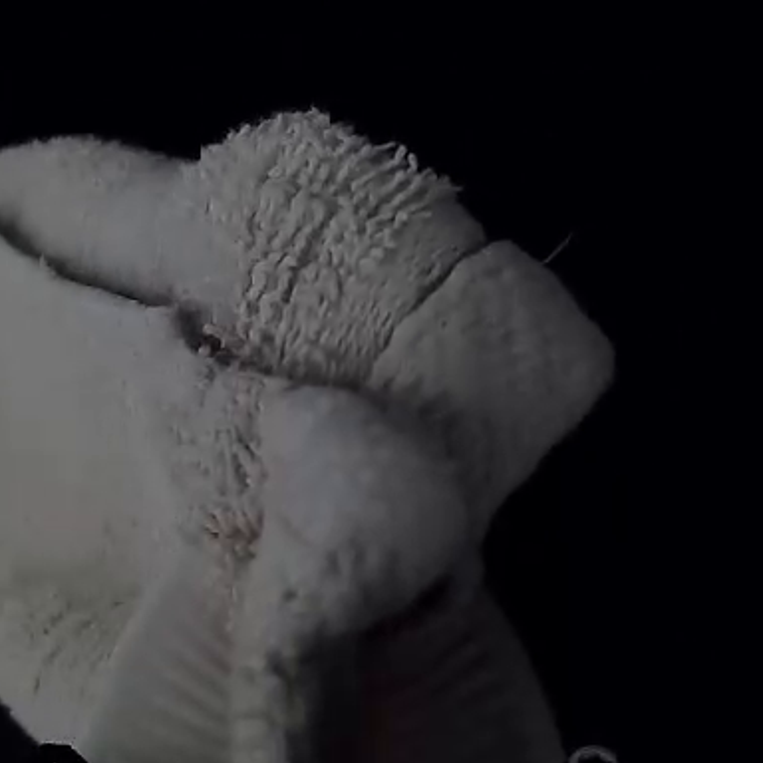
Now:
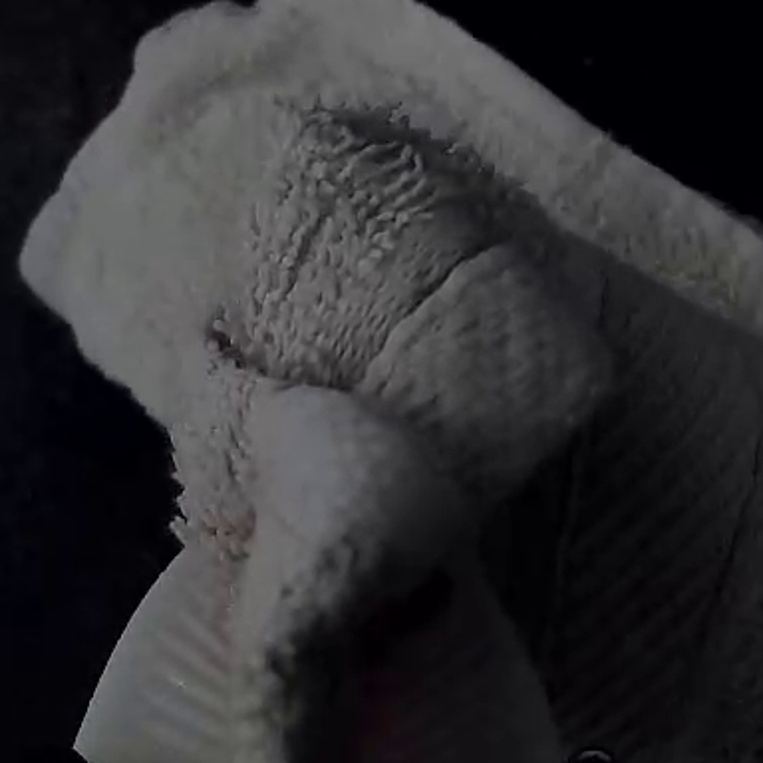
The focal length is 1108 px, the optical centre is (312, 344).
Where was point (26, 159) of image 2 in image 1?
out of view
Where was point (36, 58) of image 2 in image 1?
out of view
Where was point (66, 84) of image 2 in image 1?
out of view
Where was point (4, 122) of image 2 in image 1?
out of view
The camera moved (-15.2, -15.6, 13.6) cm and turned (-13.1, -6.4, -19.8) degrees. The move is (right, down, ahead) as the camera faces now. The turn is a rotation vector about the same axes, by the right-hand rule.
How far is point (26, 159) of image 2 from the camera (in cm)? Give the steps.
In image 1: out of view, so can't triangulate
Depth by eye ~ 30.6 cm
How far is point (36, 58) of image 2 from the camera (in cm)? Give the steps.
In image 1: out of view, so can't triangulate
Depth by eye ~ 31.8 cm
